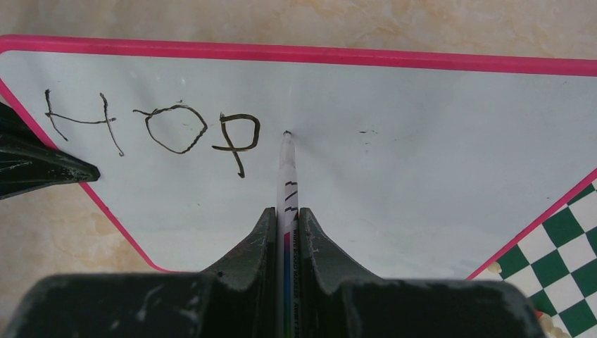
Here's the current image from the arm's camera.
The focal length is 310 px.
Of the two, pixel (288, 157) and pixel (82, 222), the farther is pixel (82, 222).
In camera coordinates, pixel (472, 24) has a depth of 13.7 in.
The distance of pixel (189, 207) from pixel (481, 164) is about 8.3 in.
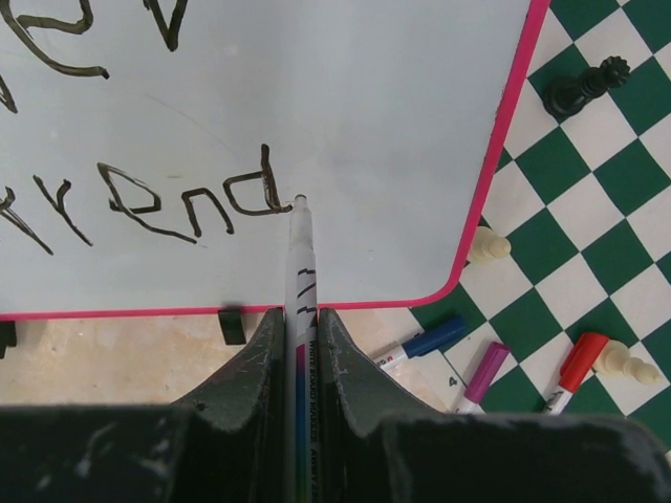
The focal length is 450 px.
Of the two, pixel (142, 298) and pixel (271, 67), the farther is pixel (142, 298).
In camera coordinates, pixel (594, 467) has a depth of 1.2 in.
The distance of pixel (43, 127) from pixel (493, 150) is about 7.2 in.
